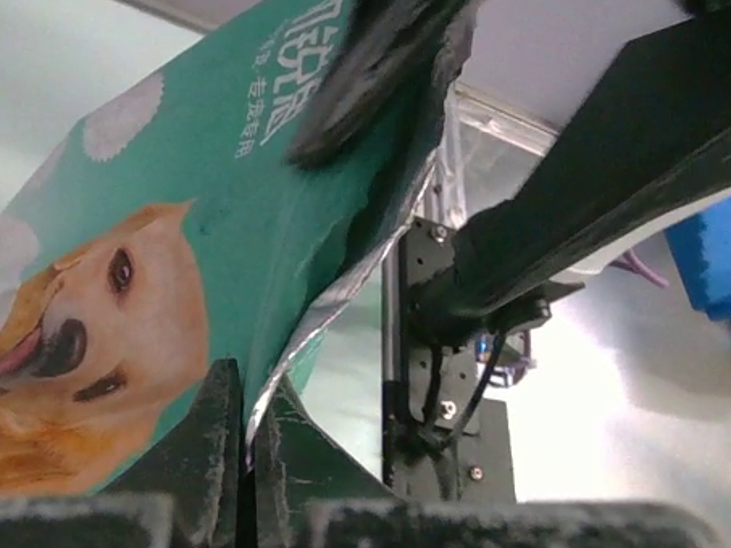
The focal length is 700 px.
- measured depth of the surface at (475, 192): 741mm
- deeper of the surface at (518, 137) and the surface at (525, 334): the surface at (518, 137)
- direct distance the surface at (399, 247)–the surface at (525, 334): 145mm
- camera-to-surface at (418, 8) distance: 117mm
